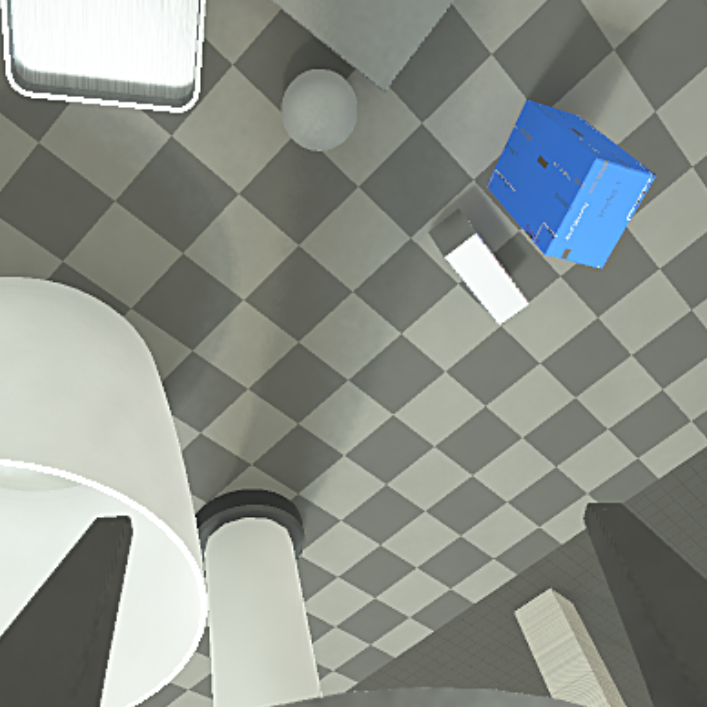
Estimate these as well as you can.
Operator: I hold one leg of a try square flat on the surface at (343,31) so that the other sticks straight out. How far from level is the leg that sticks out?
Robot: about 90 degrees
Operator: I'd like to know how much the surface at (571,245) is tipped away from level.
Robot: about 0 degrees
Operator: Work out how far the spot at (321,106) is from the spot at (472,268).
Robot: about 13.6 centimetres
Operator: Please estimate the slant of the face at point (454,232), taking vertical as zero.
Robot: about 0 degrees
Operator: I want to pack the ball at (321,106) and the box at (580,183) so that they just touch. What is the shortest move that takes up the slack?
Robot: about 9.8 centimetres
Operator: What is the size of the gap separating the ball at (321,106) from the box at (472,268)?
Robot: about 9.1 centimetres
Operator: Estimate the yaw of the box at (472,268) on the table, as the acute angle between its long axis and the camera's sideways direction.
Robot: about 53 degrees
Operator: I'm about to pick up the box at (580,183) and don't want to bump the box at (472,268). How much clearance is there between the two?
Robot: about 2.0 centimetres
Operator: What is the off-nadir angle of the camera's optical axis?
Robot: about 36 degrees
